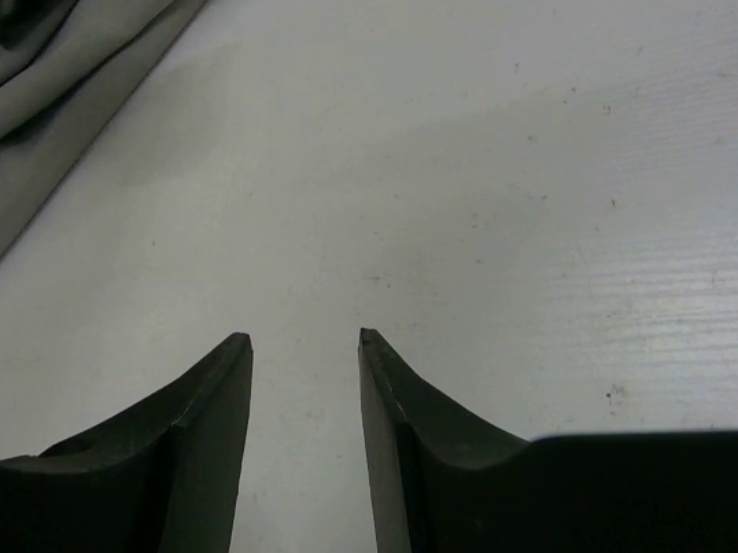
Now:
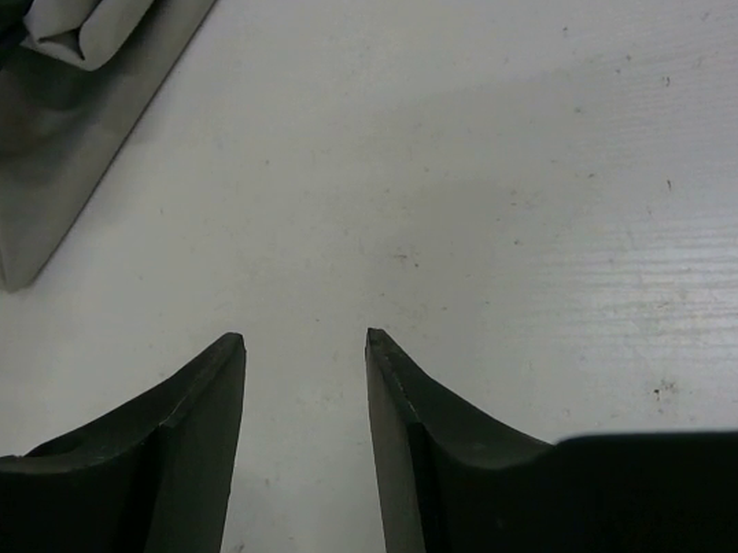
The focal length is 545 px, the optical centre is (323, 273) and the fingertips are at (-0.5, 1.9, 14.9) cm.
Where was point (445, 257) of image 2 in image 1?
[414, 277]
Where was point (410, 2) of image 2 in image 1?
[378, 43]
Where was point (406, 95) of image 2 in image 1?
[375, 129]
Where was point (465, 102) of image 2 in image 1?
[429, 133]
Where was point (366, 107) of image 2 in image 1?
[339, 141]
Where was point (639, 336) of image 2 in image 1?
[591, 344]
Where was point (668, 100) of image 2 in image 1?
[609, 127]
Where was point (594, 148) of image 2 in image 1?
[545, 172]
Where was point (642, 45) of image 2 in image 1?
[585, 78]
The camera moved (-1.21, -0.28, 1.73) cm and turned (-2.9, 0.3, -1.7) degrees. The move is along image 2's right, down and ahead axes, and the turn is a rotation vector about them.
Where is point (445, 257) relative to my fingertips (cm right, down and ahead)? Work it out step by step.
Match in image 1: (414, 277)
Lens distortion: small
With the camera's turn undone = (414, 277) rotated by (2.9, -0.3, 1.7) degrees = (411, 252)
Disparity in x = 411 − 445 = -34 px
Pixels from centre = 411 − 323 = 88 px
Depth = (focal length × move right − pixels from centre × move ahead) ÷ disparity = (545 × (-1.21) − 88 × 1.73) ÷ (-34) = (-659.45 − 152.24) ÷ (-34) = -811.69 ÷ (-34) = 23.9 cm
Right of the camera = (x − centre x) × depth ÷ focal length = (445 − 323) × 23.9 ÷ 545 = 5.4 cm
Down from the camera = (y − centre y) × depth ÷ focal length = (257 − 273) × 23.9 ÷ 545 = -0.7 cm
From the fingertips = (right, down, depth) − fingertips = (5.4, -0.7, 23.9) − (-0.5, 1.9, 14.9) = (5.9, -2.6, 9.0) cm
Between the fingers? no
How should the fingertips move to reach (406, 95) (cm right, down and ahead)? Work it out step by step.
Match in image 1: (375, 129)
Lens distortion: small
With the camera's turn undone = (375, 129) rotated by (2.9, -0.3, 1.7) degrees = (378, 101)
Disparity in x = 378 − 406 = -28 px
Pixels from centre = 378 − 323 = 55 px
Depth = (focal length × move right − pixels from centre × move ahead) ÷ disparity = (545 × (-1.21) − 55 × 1.73) ÷ (-28) = (-659.45 − 95.15) ÷ (-28) = -754.6 ÷ (-28) = 26.9 cm
Right of the camera = (x − centre x) × depth ÷ focal length = (406 − 323) × 26.9 ÷ 545 = 4.1 cm
Down from the camera = (y − centre y) × depth ÷ focal length = (95 − 273) × 26.9 ÷ 545 = -8.8 cm
From the fingertips = (right, down, depth) − fingertips = (4.1, -8.8, 26.9) − (-0.5, 1.9, 14.9) = (4.6, -10.7, 12.0) cm
Between the fingers? no
